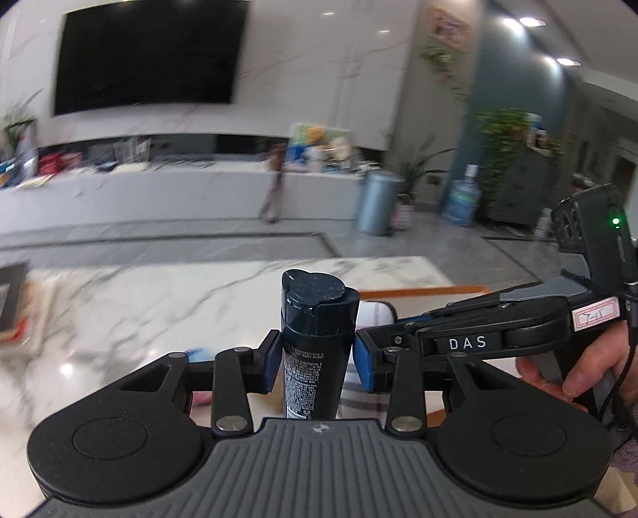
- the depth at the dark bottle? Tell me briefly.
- Roughly 0.12 m from the viewpoint.
